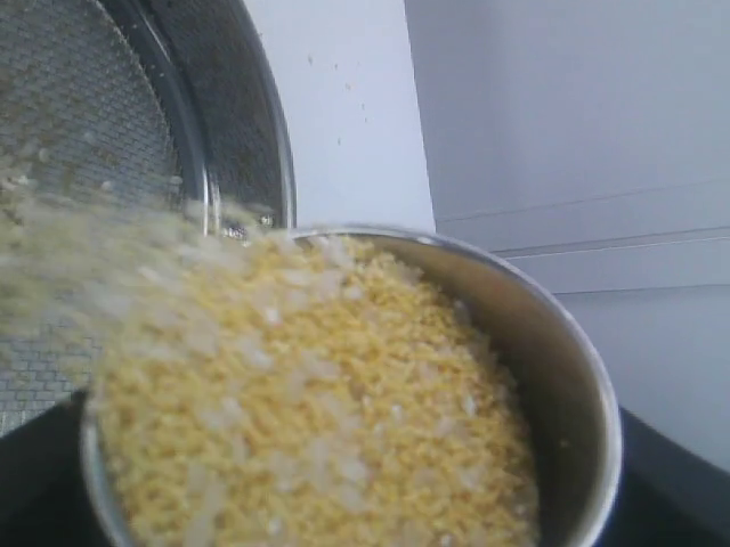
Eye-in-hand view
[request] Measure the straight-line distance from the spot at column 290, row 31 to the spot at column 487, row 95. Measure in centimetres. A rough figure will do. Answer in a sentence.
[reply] In the real scene, the spot at column 290, row 31 and the spot at column 487, row 95 are separated by 64 centimetres, point to point.
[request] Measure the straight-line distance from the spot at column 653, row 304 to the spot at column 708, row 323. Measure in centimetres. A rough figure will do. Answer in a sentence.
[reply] In the real scene, the spot at column 653, row 304 and the spot at column 708, row 323 are separated by 7 centimetres, point to point.
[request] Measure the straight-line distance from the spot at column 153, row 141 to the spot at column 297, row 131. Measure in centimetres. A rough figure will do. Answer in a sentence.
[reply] In the real scene, the spot at column 153, row 141 and the spot at column 297, row 131 are separated by 10 centimetres, point to point.
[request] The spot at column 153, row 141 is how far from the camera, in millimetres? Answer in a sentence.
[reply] The spot at column 153, row 141 has a depth from the camera of 235 millimetres.
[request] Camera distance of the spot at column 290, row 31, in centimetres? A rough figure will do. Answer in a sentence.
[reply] From the lens, the spot at column 290, row 31 is about 33 centimetres away.
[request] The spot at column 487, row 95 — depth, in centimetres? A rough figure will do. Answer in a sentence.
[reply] The range from the camera to the spot at column 487, row 95 is 91 centimetres.
